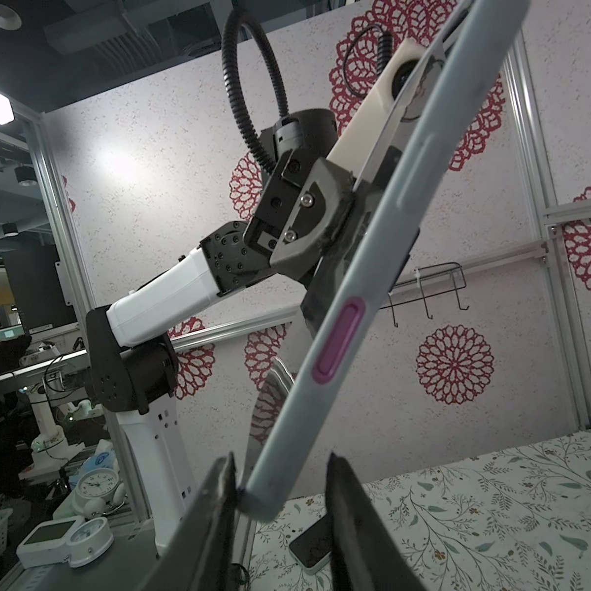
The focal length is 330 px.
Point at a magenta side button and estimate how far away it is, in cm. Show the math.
Position in the image: (352, 312)
Edges: (318, 383), (359, 298)
Apparent size = sqrt((359 - 318)^2 + (383 - 298)^2) = 94 px
Actual size ≈ 2.1 cm
Distance = focal length * actual size / apparent size = 330 * 2.1 / 94 = 7.4 cm
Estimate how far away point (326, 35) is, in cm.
71.8
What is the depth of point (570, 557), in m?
0.448
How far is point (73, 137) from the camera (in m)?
0.765
